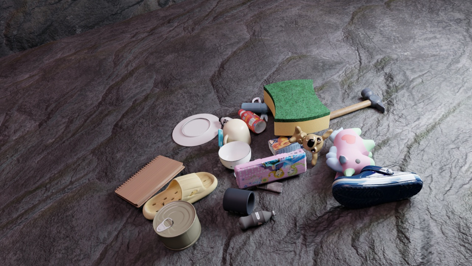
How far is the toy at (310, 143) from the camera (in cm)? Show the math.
Edges: (331, 129), (312, 165)
Real span ≈ 13.5 cm
Span in the image = √((331 - 312)² + (165 - 129)²) = 41 px
Focal length ≈ 340 px
Distance from the camera = focal length · real span / span in the image = 340 · 13.5 / 41 = 112.0 cm
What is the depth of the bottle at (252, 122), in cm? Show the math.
Edges: (238, 110), (263, 130)
Real span ≈ 12.6 cm
Span in the image = √((263 - 238)² + (130 - 110)²) = 32 px
Distance from the camera = focal length · real span / span in the image = 340 · 12.6 / 32 = 133.9 cm
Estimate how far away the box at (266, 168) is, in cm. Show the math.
Edges: (235, 177), (306, 159)
Real span ≈ 23.8 cm
Span in the image = √((306 - 235)² + (177 - 159)²) = 73 px
Distance from the camera = focal length · real span / span in the image = 340 · 23.8 / 73 = 110.8 cm
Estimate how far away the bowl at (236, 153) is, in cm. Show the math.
Edges: (218, 154), (251, 154)
Real span ≈ 11.5 cm
Span in the image = 251 - 218 = 33 px
Distance from the camera = focal length · real span / span in the image = 340 · 11.5 / 33 = 118.5 cm
